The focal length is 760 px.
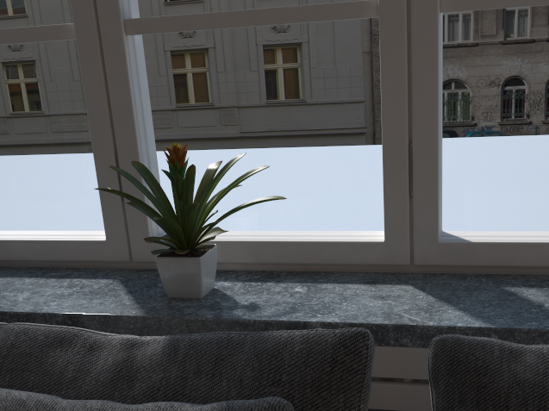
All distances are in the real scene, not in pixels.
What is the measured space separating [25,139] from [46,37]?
6264 centimetres

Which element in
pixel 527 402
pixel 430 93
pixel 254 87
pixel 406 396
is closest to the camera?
pixel 527 402

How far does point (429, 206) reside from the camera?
1.65m

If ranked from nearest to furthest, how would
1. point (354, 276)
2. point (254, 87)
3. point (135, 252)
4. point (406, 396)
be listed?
1. point (406, 396)
2. point (354, 276)
3. point (135, 252)
4. point (254, 87)

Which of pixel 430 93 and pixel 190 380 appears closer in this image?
pixel 190 380

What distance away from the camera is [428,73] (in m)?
1.60

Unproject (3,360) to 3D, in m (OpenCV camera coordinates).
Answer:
(-0.47, 0.27, 1.32)

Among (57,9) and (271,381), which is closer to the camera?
(271,381)

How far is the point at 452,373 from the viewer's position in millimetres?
1106

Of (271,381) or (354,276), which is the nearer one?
(271,381)

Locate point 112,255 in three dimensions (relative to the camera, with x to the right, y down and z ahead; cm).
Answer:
(-40, 12, 190)

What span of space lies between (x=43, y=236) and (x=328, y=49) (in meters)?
40.6

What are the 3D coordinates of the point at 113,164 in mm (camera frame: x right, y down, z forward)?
(-381, -95, 1840)

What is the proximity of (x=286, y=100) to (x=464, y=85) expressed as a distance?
12866 millimetres

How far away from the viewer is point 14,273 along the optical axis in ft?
6.33

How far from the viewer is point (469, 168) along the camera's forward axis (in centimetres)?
4951

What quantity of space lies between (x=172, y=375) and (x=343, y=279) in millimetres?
570

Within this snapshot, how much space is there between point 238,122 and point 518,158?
20930 mm

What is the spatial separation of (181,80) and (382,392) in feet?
194

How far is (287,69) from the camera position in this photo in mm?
57562

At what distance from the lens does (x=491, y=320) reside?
1.38 meters

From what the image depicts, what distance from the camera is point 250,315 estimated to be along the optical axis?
4.94 feet

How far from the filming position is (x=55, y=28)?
1817 mm
